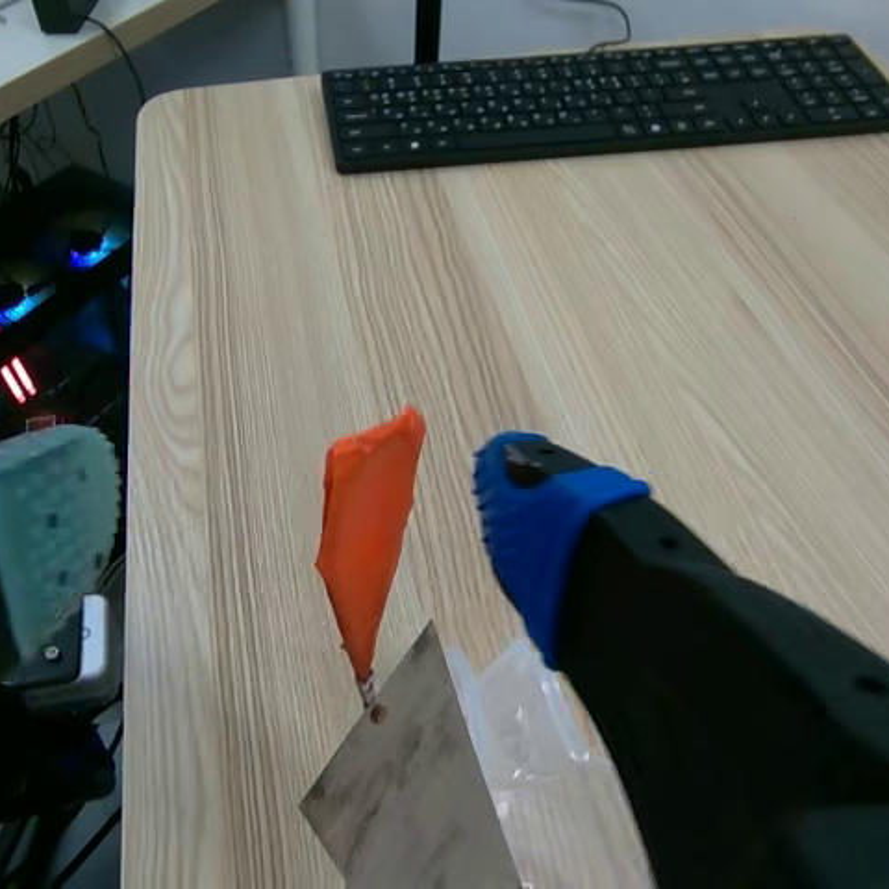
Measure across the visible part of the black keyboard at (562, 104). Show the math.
Physical size: about 40.8 cm
Edges: (326, 123), (885, 80)
Size in pixels = sqrt((885 - 326)^2 + (123 - 80)^2) = 561 px
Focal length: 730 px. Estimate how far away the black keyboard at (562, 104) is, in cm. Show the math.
Depth = focal length * physical size / size in pixels = 730 * 40.8 / 561 = 53.1 cm
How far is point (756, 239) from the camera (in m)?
0.43
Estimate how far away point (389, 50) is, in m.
0.84
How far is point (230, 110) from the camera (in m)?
0.54
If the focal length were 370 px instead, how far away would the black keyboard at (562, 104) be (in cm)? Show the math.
Depth = focal length * physical size / size in pixels = 370 * 40.8 / 561 = 26.9 cm
